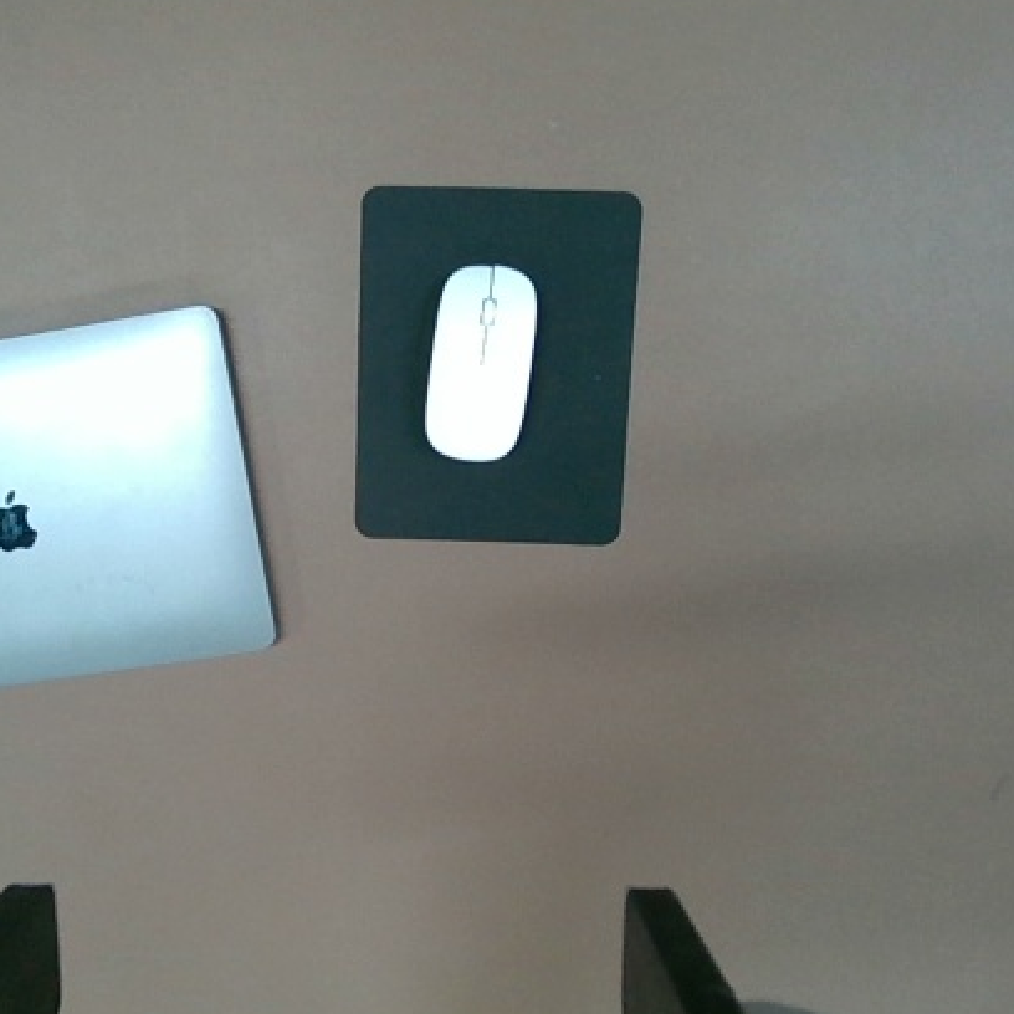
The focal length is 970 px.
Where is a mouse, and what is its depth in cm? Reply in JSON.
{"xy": [483, 341], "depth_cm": 55.6}
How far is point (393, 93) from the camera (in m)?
0.553
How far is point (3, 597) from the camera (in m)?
0.609
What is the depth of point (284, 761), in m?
0.635
